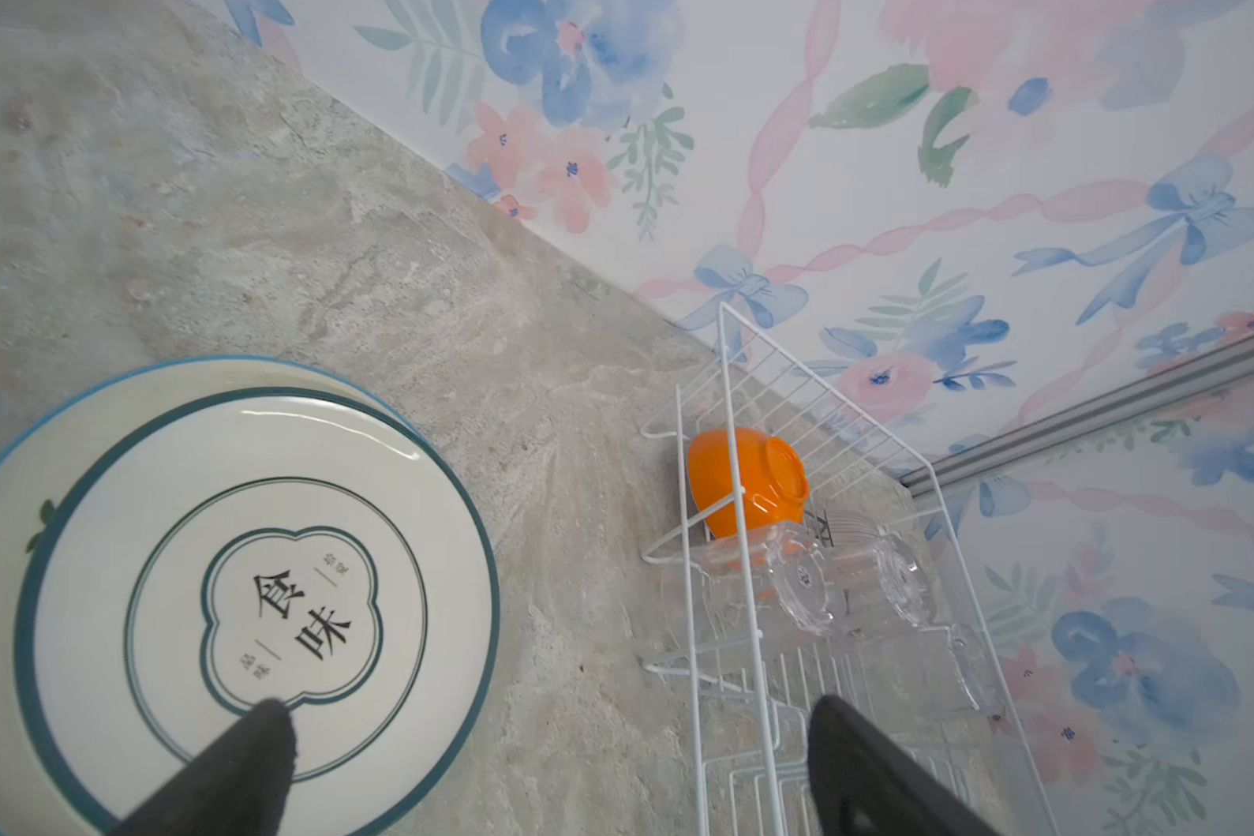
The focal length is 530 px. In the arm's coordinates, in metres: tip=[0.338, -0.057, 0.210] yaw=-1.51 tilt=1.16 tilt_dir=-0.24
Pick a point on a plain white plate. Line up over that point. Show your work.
Plain white plate: pixel (8, 795)
Going straight down, the gripper lands at: (283, 782)
Gap right in the picture ≈ -0.085 m
Gap up in the picture ≈ -0.006 m
Picture right, in the arm's axes = (cos(yaw), sin(yaw)) = (cos(-1.51), sin(-1.51)) = (0.061, -0.998)
Picture up, in the arm's axes = (-sin(yaw), cos(yaw)) = (0.998, 0.061)
Move = gap right × picture right + gap up × picture up = -0.085 × (0.061, -0.998) + (-0.006) × (0.998, 0.061) = (-0.011, 0.084) m
Target = tip + move = (0.338, -0.057) + (-0.011, 0.084) = (0.327, 0.027) m
Distance to move = √((-0.011)² + 0.084²) = 0.085 m
Lined up before moving (within 0.02 m)? 0.085 ≥ 0.02, so no
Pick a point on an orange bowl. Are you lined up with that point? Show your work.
Orange bowl: pixel (776, 489)
Going straight down, the gripper lands at: (283, 782)
Gap right in the picture ≈ 0.303 m
Gap up in the picture ≈ 0.185 m
Picture right, in the arm's axes = (cos(yaw), sin(yaw)) = (cos(-1.51), sin(-1.51)) = (0.061, -0.998)
Picture up, in the arm's axes = (-sin(yaw), cos(yaw)) = (0.998, 0.061)
Move = gap right × picture right + gap up × picture up = 0.303 × (0.061, -0.998) + 0.185 × (0.998, 0.061) = (0.203, -0.291) m
Target = tip + move = (0.338, -0.057) + (0.203, -0.291) = (0.541, -0.348) m
Distance to move = √(0.203² + (-0.291)²) = 0.355 m
Lined up (within 0.02 m)? 0.355 ≥ 0.02, so no
